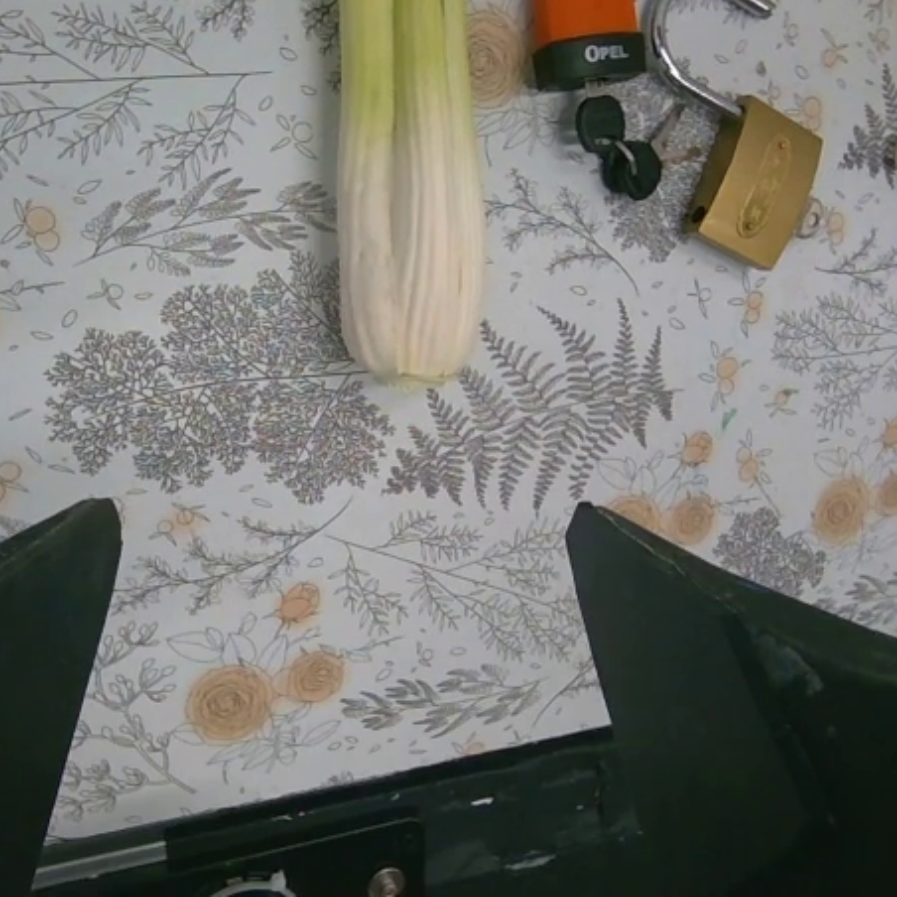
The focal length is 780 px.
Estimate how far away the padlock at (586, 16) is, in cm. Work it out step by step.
Actual span ≈ 4.2 cm
Edge pixels: (535, 27), (634, 7)
Apparent span = √((634 - 535)² + (27 - 7)²) = 101 px
Distance = focal length × actual span / apparent span = 780 × 4.2 / 101 = 32.4 cm
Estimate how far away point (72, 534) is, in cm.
12.6
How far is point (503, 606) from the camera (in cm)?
38.8
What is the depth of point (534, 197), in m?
0.34
